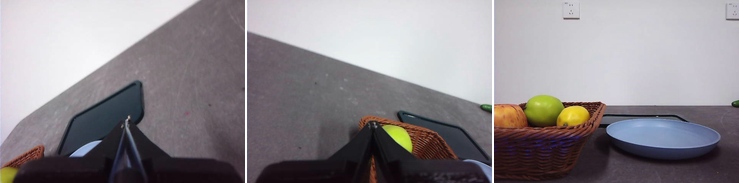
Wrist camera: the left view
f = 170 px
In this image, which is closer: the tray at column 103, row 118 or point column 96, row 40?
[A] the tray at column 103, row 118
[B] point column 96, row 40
A
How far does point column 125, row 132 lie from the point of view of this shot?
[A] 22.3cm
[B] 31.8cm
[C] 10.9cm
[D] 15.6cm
C
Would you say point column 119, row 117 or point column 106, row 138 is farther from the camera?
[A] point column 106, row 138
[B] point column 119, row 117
B
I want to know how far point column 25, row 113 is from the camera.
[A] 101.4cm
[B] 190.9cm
A
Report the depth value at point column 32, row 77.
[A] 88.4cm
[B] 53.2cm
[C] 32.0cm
A
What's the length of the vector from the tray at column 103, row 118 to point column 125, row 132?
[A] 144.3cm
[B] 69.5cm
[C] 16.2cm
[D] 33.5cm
D
